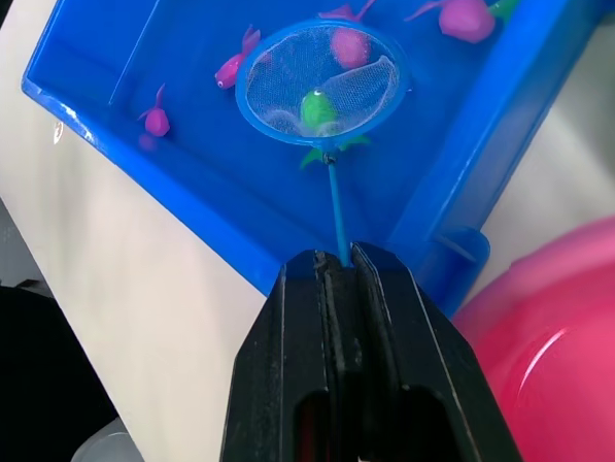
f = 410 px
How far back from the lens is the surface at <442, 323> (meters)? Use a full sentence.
The surface at <442, 323> has a depth from the camera of 0.065 m.

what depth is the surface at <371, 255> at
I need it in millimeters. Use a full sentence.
The distance between the lens and the surface at <371, 255> is 83 mm.

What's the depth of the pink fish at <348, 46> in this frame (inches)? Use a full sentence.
The pink fish at <348, 46> lies at roughly 6.7 in from the camera.

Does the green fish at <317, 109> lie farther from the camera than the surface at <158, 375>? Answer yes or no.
No.

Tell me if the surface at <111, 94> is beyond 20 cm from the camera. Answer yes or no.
Yes.

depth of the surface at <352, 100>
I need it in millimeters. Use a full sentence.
In camera coordinates, the surface at <352, 100> has a depth of 165 mm.

